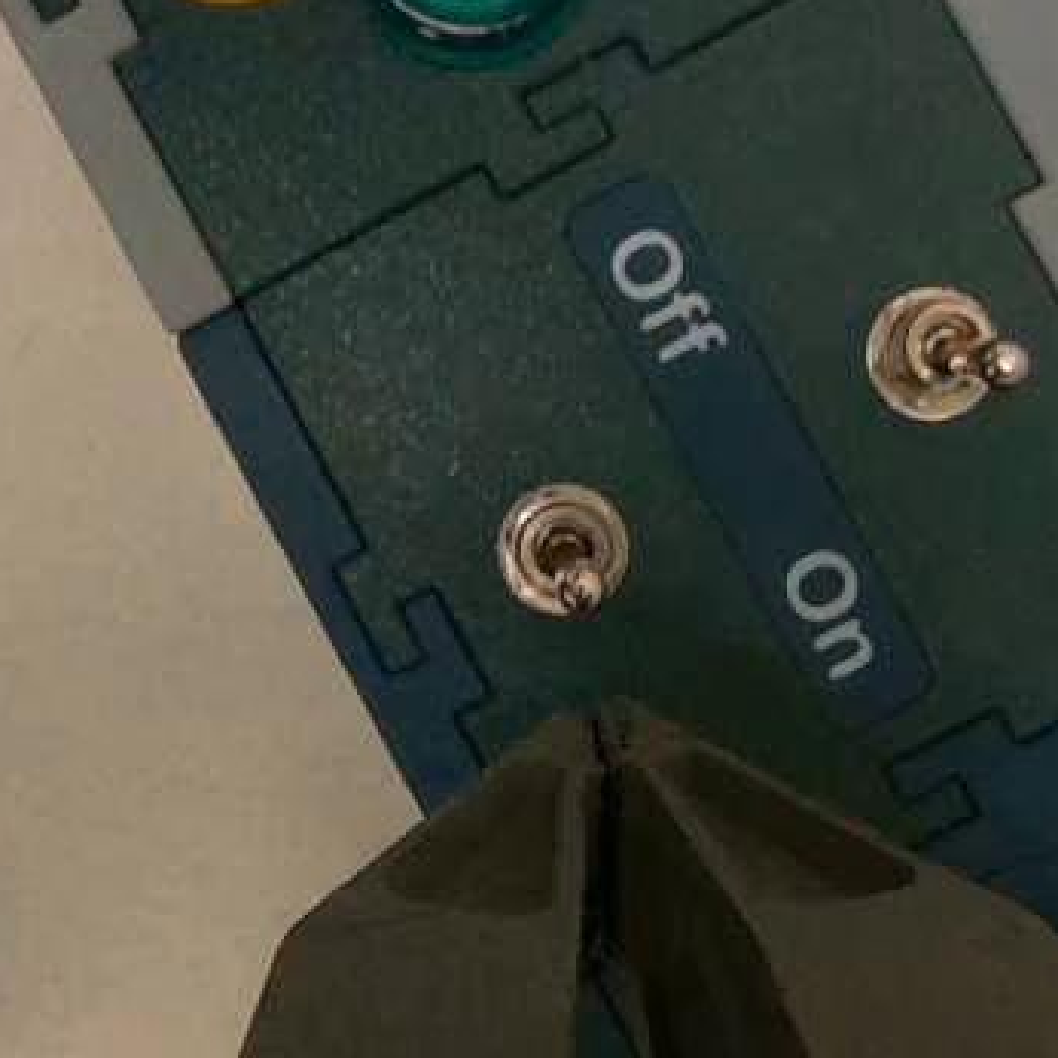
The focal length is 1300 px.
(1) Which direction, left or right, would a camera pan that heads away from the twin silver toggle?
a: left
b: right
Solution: a
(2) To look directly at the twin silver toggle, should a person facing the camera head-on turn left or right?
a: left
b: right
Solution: a
